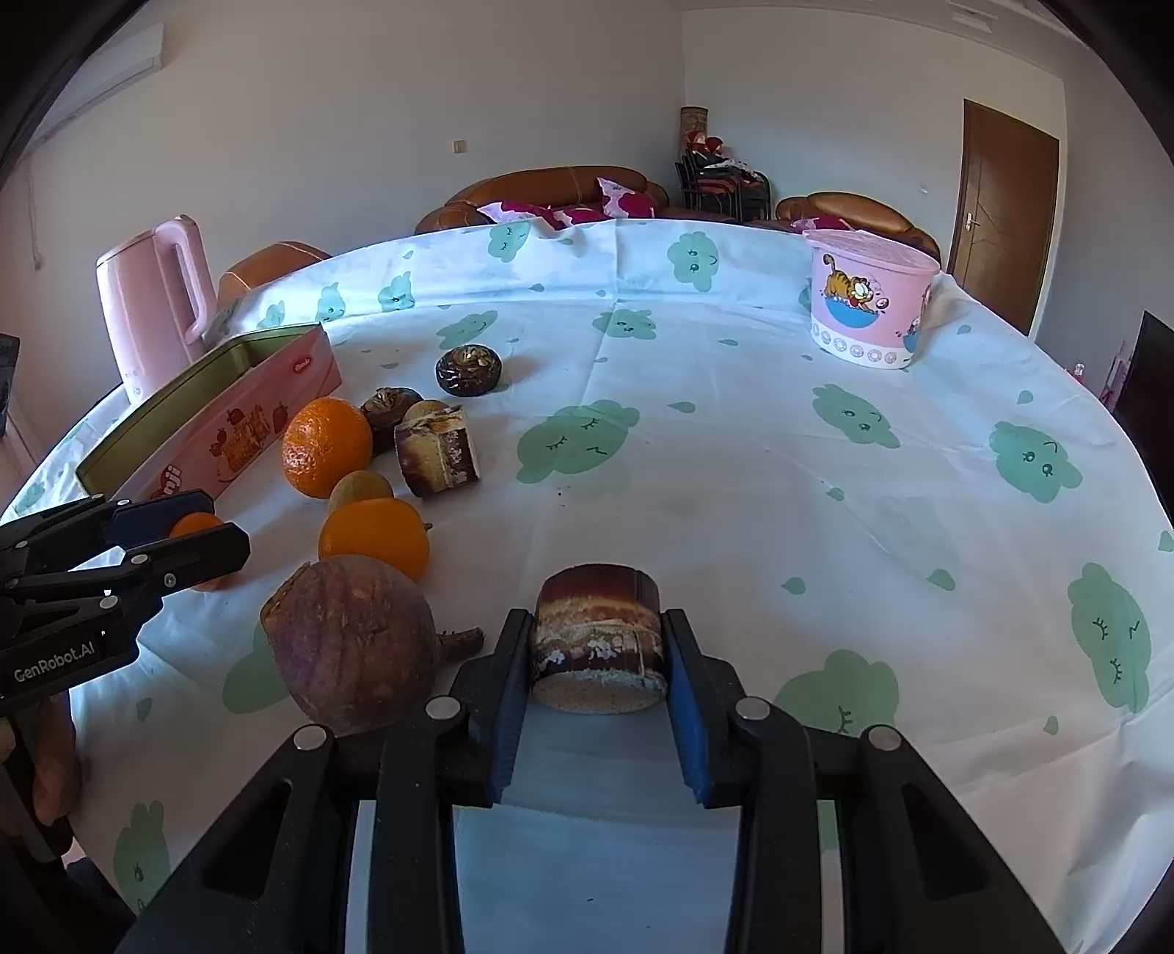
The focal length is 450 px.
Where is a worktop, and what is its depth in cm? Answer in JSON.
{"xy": [734, 470], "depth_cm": 18.4}
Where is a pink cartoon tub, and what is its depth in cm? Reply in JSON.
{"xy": [870, 301], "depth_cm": 23.0}
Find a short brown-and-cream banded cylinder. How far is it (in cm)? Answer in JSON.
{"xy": [599, 639], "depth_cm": 9.6}
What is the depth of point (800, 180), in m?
2.817
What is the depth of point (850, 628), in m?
0.125
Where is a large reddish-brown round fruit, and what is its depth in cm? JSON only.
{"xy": [353, 643], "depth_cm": 8.6}
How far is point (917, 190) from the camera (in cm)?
218.1
